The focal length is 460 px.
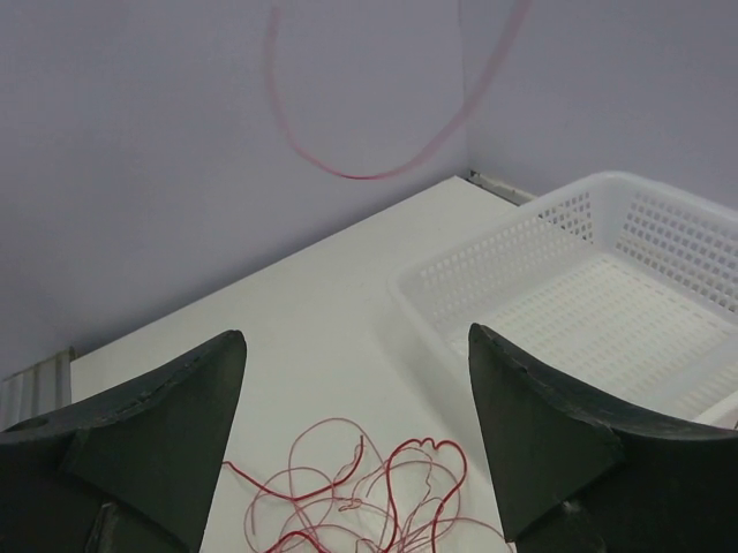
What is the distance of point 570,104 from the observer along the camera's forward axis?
0.61 meters

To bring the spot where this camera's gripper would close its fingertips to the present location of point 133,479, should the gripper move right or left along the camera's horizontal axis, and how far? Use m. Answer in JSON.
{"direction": "left", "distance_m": 0.037}

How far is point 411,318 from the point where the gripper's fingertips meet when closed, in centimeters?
29.6

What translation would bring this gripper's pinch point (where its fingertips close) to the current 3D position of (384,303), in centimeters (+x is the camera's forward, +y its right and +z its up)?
(46.5, 2.3, -1.3)

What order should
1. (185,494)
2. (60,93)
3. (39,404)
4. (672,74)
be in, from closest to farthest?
(185,494) → (672,74) → (60,93) → (39,404)

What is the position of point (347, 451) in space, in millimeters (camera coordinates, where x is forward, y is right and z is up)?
(456, -24, -172)

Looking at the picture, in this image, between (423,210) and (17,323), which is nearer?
(17,323)

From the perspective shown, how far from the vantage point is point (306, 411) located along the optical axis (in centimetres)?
50.3

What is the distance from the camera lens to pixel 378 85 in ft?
2.31

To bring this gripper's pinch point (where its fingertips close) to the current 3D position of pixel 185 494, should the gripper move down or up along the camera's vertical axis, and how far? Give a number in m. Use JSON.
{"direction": "down", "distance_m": 0.029}

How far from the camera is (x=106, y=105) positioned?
21.34 inches

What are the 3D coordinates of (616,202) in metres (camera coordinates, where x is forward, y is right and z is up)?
(0.564, 0.306, 0.097)

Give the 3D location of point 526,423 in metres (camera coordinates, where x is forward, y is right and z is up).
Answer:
(0.094, 0.032, -0.030)

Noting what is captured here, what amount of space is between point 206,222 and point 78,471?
0.65 meters

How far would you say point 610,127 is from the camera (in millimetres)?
572

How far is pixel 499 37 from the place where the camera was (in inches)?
25.91

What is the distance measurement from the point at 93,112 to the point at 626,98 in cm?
63.6

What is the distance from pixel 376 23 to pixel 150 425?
69.7cm

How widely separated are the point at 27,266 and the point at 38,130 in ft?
0.59

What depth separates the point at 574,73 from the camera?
0.58 m

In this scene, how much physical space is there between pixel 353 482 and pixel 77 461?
0.40 meters

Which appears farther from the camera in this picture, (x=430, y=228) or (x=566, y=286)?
(x=430, y=228)

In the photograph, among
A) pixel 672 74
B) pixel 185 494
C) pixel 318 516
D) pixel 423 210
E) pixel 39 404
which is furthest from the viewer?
pixel 423 210

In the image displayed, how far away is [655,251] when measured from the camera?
21.19 inches

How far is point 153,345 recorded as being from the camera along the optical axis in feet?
2.09

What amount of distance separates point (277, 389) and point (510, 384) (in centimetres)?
46.5

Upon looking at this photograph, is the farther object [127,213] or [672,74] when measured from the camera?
[127,213]
